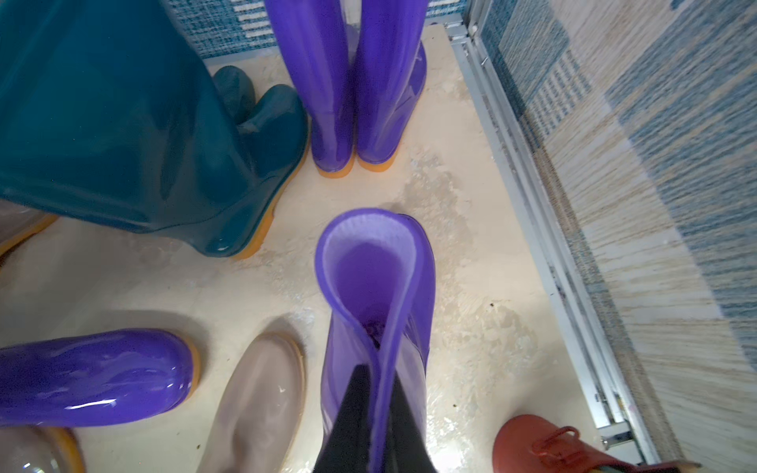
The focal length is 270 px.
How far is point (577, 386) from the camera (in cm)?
32.2
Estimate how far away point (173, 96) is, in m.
0.200
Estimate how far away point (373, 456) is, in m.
0.063
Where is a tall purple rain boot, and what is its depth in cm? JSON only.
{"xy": [306, 22], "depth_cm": 16.0}
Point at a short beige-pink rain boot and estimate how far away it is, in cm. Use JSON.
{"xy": [256, 422], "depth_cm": 27.9}
